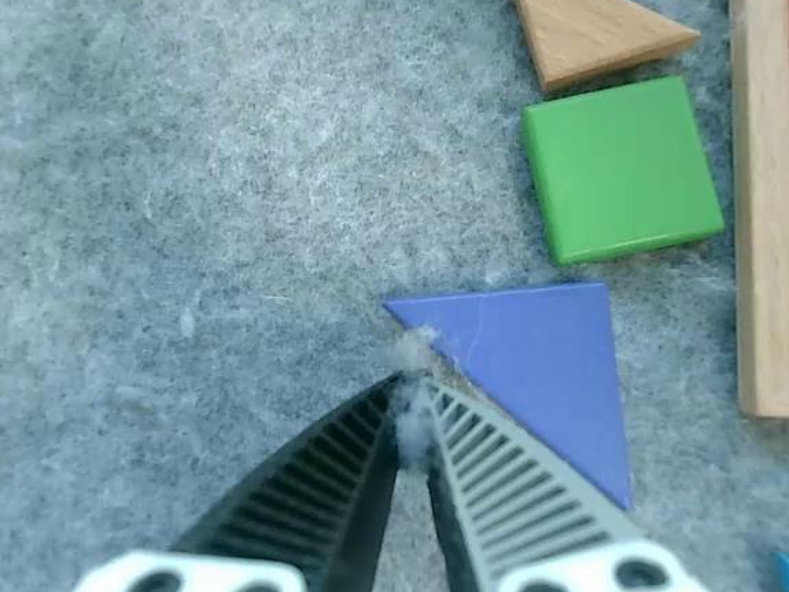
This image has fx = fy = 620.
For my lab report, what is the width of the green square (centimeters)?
3.6

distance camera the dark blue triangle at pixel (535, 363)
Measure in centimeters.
12.7

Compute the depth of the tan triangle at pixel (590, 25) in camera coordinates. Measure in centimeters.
13.4

